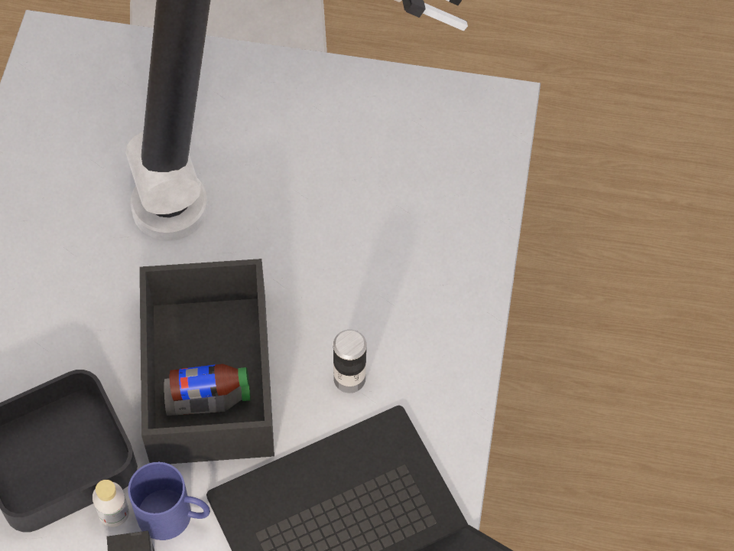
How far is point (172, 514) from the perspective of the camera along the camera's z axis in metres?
2.320

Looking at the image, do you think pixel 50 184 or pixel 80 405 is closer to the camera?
pixel 80 405

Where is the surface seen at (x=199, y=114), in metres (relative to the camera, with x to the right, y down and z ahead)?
(-0.307, -0.294, 2.797)

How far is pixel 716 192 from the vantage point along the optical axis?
3790 millimetres

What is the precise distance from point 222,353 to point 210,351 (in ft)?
0.065

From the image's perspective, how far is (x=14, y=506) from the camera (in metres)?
2.418

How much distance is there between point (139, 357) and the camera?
2.553 meters

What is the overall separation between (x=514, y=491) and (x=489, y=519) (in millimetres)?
87

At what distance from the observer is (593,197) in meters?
3.778

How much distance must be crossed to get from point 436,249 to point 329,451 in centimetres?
42.6

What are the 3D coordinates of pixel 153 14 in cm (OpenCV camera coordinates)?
(-48.4, -58.9, 345.9)

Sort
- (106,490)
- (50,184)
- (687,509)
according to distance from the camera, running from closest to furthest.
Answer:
(106,490) < (50,184) < (687,509)

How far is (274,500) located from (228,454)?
0.106m

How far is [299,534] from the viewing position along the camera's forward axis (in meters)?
2.390

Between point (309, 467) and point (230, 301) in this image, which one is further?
point (230, 301)

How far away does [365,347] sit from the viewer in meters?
2.420

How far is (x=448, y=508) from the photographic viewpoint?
2416 mm
